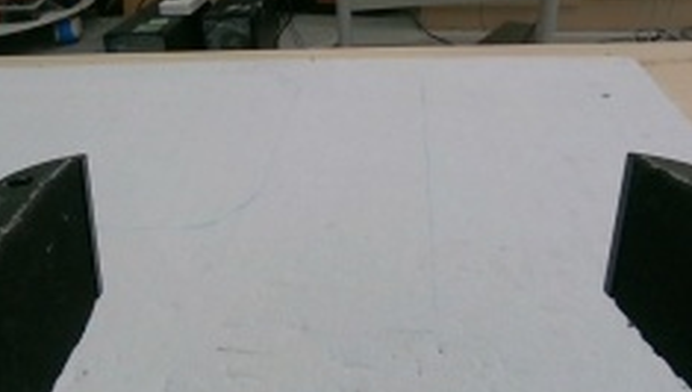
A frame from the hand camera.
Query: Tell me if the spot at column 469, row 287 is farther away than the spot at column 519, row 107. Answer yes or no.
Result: No.
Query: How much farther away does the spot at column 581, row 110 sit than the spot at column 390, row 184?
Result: Something like 5.5 cm.
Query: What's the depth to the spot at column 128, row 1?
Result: I'd estimate 250.5 cm.
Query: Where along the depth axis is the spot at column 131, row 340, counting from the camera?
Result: 19.7 cm from the camera.
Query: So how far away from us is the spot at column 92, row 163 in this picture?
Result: Around 30.2 cm.
